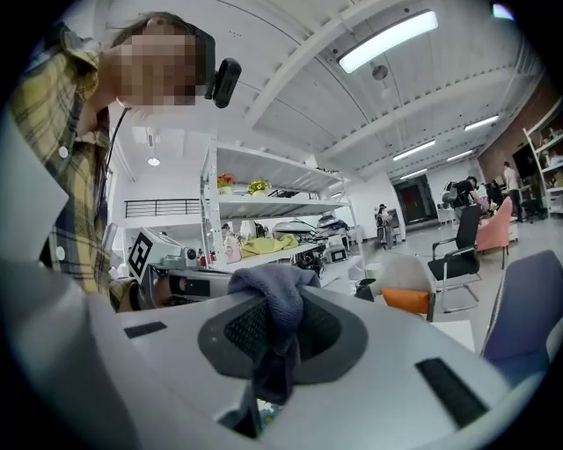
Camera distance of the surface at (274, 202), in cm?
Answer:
104.9 cm or so.
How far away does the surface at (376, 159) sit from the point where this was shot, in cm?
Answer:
Estimated at 357.7 cm.
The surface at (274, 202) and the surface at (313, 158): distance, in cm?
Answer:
Around 205.4 cm, point to point.
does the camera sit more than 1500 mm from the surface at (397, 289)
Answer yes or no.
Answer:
no
